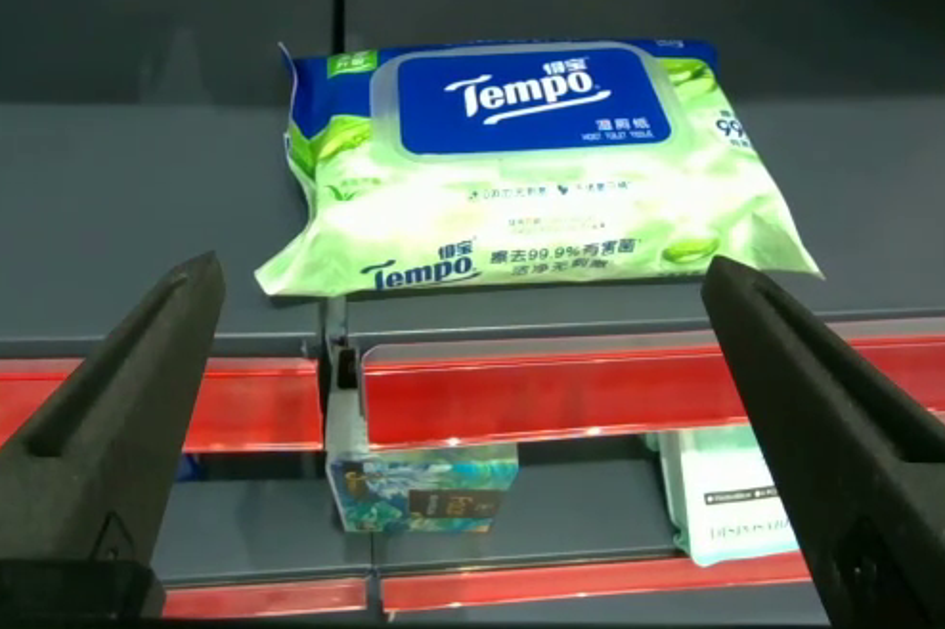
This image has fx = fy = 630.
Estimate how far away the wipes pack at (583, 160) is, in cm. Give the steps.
Actual span ≈ 16.7 cm
Opposite edges: (296, 175), (754, 152)
Span in pixels = √((754 - 296)² + (175 - 152)²) = 459 px
Distance = focal length · actual span / span in pixels = 630 · 16.7 / 459 = 22.9 cm
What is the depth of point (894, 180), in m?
0.285
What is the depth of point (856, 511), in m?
0.078
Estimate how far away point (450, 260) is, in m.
0.225
